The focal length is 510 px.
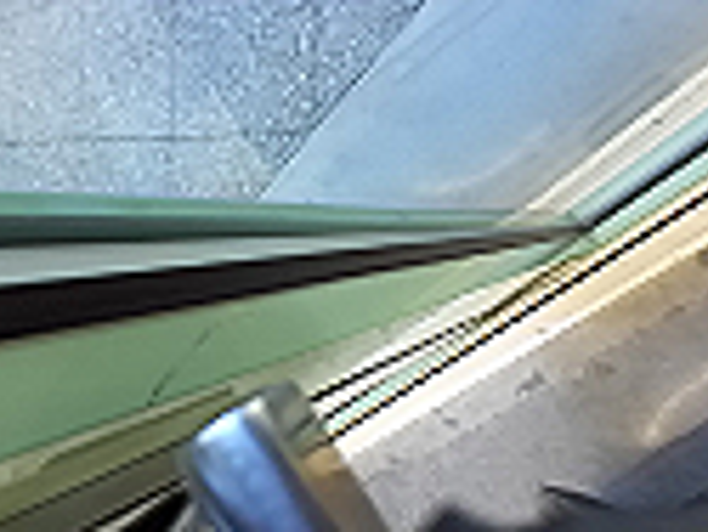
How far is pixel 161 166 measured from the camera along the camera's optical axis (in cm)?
119.7

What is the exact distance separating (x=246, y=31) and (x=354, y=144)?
32.5 centimetres

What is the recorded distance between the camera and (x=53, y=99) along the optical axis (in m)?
1.289

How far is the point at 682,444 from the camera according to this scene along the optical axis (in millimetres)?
916

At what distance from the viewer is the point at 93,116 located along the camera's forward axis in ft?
4.083

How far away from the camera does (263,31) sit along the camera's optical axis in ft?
3.384

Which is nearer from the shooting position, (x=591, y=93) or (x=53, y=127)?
(x=591, y=93)

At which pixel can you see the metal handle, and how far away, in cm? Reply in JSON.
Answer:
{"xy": [252, 455], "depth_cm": 9.1}

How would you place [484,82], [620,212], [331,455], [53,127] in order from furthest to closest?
1. [53,127]
2. [484,82]
3. [620,212]
4. [331,455]

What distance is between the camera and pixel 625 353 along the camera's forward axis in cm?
94.3

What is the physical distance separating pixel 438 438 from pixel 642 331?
1.523ft

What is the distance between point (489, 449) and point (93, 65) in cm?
127.8

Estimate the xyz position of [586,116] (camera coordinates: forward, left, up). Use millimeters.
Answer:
(837, -358, 235)

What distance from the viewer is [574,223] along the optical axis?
775 mm

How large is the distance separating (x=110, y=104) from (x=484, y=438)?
1.161 m

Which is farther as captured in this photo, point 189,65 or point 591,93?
point 189,65

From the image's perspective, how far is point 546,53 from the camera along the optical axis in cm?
86.7

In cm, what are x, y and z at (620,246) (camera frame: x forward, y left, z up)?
(79.8, -38.9, 2.9)
